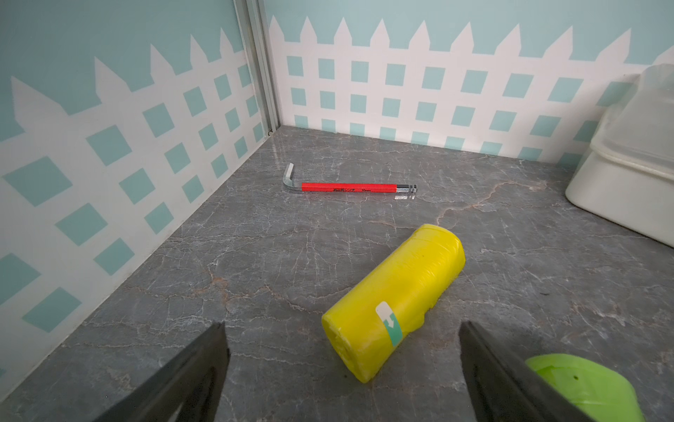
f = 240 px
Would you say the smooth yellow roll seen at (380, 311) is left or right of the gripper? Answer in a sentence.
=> In the photo, the smooth yellow roll seen at (380, 311) is found to the right of the gripper.
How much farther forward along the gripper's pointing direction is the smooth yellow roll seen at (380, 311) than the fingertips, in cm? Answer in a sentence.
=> Projected onto the approach axis, the distance from the fingertips to the smooth yellow roll seen at (380, 311) comes to 5.1 cm.
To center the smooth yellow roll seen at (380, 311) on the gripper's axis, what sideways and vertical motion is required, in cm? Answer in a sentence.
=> The sideways and vertical offset from the gripper's axis to the smooth yellow roll seen at (380, 311) is 2.8 cm to the right and 4.5 cm down.
